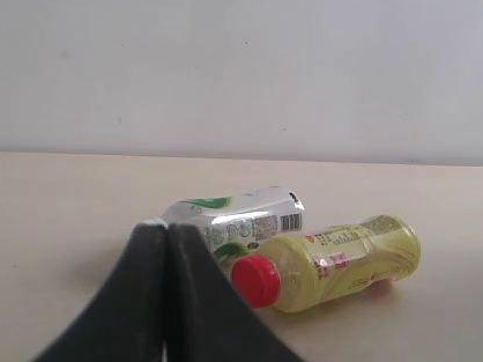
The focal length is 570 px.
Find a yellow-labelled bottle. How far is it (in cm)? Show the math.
Position in the image: (295, 273)
Opposite edges: (319, 232), (333, 298)
Size in the image = √((333 − 319)² + (298 − 232)²) = 67 px
True size ≈ 5.6 cm
Distance = focal length × true size ÷ size in the image = 570 × 5.6 ÷ 67 = 47.6 cm
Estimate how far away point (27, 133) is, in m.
0.719
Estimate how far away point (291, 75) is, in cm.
80.3
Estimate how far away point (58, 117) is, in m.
0.723
